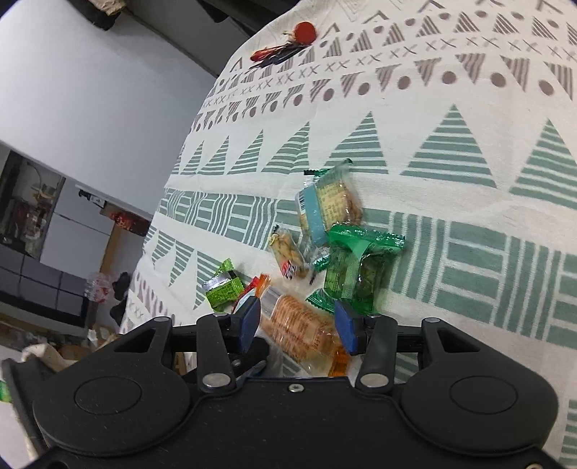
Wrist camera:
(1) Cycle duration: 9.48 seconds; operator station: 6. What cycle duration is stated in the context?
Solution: The stated cycle duration is 9.48 seconds.
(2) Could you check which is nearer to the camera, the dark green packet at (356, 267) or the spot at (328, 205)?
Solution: dark green packet
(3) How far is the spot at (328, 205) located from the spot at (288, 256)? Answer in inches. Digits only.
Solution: 2.0
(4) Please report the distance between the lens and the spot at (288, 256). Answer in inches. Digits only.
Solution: 8.5
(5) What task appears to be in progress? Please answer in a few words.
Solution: Picking up small packets
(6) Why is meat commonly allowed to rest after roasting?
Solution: Resting helps the meat retain its juices when it is carved.
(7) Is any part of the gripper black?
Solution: Yes, part of the gripper is black.
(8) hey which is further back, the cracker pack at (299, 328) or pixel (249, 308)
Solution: cracker pack at (299, 328)
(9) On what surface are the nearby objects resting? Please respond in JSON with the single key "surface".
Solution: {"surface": "table with a patterned covering"}
